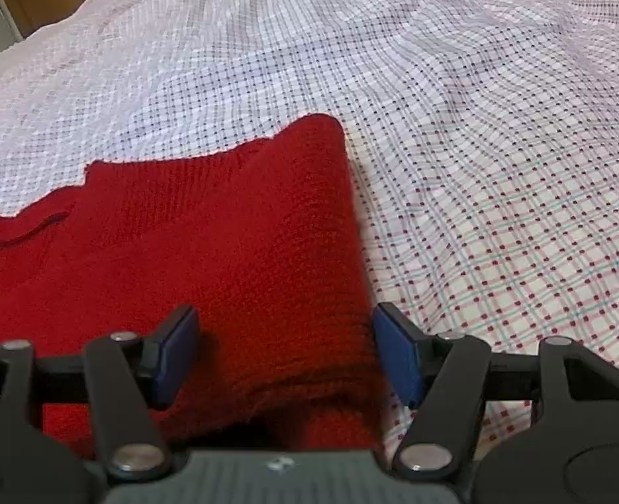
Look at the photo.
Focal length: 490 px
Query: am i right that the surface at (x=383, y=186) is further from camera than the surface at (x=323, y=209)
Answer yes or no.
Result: yes
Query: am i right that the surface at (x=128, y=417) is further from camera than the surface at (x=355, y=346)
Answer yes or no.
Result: no
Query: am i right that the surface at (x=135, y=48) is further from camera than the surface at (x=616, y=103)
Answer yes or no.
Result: yes
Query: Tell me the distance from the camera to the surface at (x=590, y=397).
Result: 0.078 meters
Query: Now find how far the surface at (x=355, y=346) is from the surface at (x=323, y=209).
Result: 0.057 meters
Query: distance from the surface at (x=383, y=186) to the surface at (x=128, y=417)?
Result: 0.168 meters
